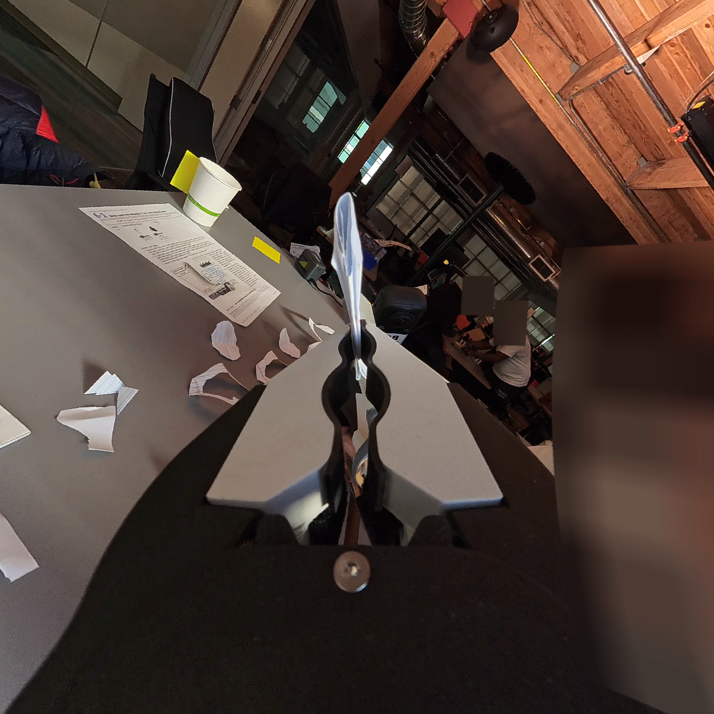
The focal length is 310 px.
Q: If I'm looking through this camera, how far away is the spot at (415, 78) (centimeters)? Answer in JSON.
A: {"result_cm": 327.6}
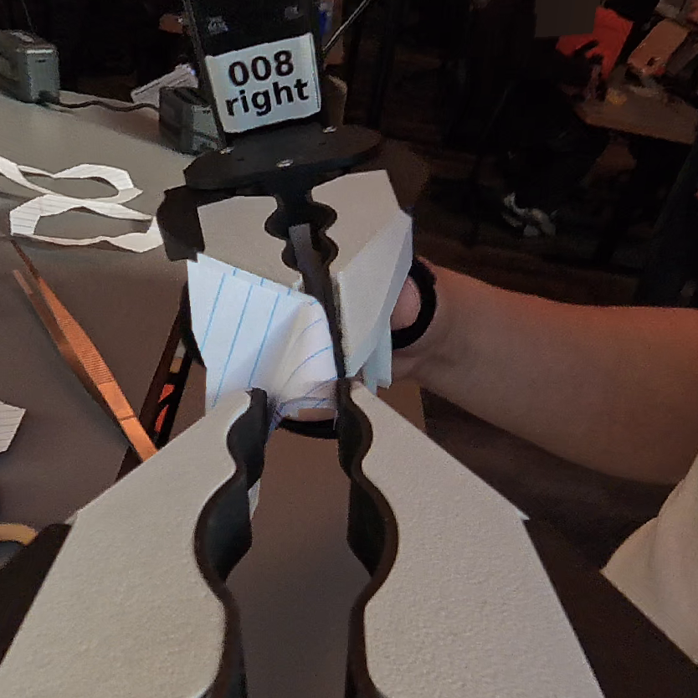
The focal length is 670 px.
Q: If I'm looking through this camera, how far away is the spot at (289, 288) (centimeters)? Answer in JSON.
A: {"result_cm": 16.3}
